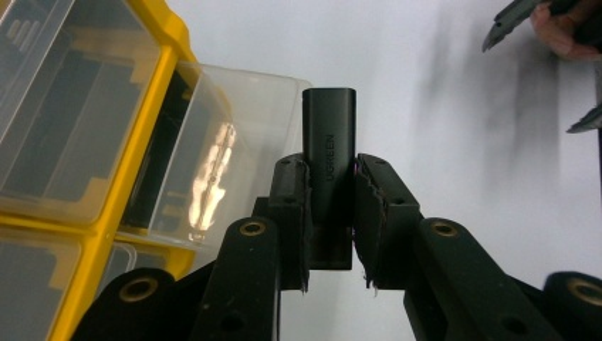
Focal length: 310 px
Determine whether the small black block marked UGREEN at x=328, y=134 is positioned at a distance of less than 2 in from the camera.
A. No
B. Yes
A
Which sits further from the lens, the spot at x=315, y=43 or the spot at x=384, y=228?
A. the spot at x=384, y=228
B. the spot at x=315, y=43
B
In this picture, how far from the camera is the drawer at x=242, y=142?
A. 7.4 in
B. 11.8 in
B
camera distance: the spot at x=514, y=61 less than the spot at x=71, y=208?
A. No
B. Yes
A
please estimate depth for the spot at x=405, y=117
A. 7.3 in
B. 11.7 in
B
Not the pixel distance, the real one: how far is the small black block marked UGREEN at x=328, y=134 from the drawer at x=242, y=142?
A. 8.3 in
B. 3.8 in
A
how far between the spot at x=535, y=111 and the spot at x=514, y=61
A. 3.6 in
B. 5.9 in
C. 1.3 in
D. 2.2 in
D
Find the real distance, not the image one, between the spot at x=405, y=117 and the spot at x=384, y=228.
A. 17.4 in
B. 9.6 in
B
